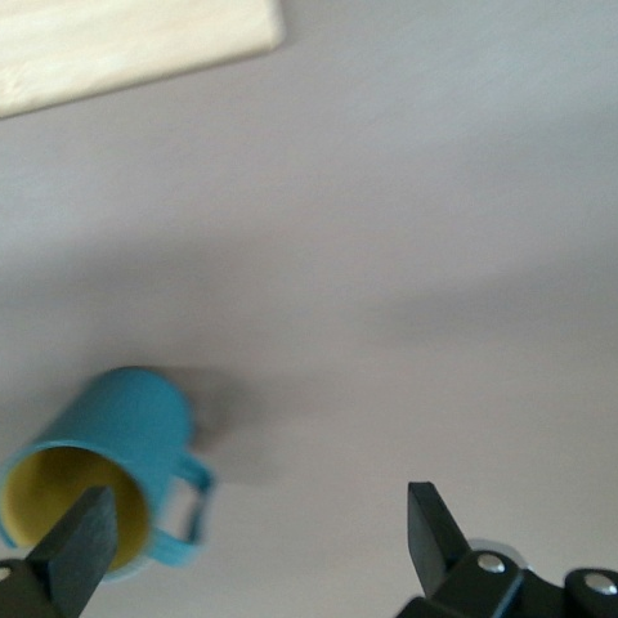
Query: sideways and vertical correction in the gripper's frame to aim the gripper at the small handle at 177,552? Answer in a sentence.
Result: To center the small handle at 177,552 on the tool axis, the gripper moves 5.4 centimetres to the left and 8.7 centimetres down.
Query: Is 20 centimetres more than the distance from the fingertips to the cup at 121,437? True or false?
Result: true
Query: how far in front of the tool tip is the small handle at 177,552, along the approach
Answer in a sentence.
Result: Along where the gripper points, the separation between its tips and the small handle at 177,552 is 10.2 centimetres.
